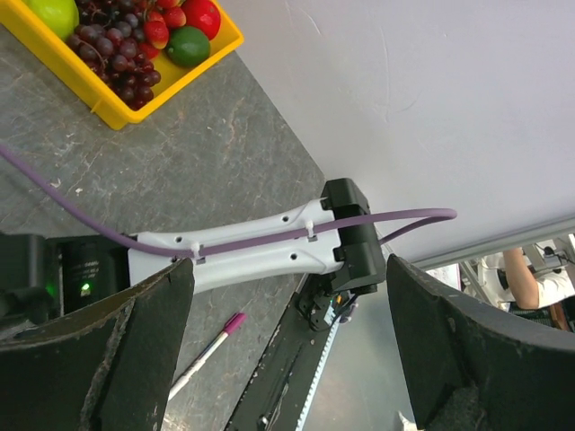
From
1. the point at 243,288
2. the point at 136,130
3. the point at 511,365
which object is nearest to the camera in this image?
the point at 511,365

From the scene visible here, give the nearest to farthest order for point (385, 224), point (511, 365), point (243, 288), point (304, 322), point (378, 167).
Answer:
point (511, 365) < point (243, 288) < point (304, 322) < point (378, 167) < point (385, 224)

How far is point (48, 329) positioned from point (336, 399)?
657 mm

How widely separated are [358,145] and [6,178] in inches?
27.07

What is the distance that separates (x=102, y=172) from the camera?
0.463m

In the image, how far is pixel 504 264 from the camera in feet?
4.719

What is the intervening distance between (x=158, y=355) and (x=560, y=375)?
101 millimetres

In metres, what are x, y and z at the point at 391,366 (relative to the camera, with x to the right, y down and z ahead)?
(0.226, 0.347, 0.808)

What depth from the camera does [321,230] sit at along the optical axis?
30.5 centimetres

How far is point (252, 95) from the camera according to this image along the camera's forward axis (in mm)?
773

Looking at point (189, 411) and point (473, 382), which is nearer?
point (473, 382)

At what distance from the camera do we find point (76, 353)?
0.228ft

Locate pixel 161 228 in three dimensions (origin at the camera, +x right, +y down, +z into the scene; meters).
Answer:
(-0.187, 0.017, 0.499)

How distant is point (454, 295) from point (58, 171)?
47.0 centimetres

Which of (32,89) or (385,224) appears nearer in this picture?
(32,89)

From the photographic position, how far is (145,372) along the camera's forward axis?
0.099 meters

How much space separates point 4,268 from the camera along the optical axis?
210mm

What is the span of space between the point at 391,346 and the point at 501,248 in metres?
0.365

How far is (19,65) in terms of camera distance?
431 millimetres

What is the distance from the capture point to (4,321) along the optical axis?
0.811ft

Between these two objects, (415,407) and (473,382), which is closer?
(473,382)

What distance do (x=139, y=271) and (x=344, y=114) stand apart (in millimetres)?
659

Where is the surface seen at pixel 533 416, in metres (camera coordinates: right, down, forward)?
(0.041, 0.035, 0.060)
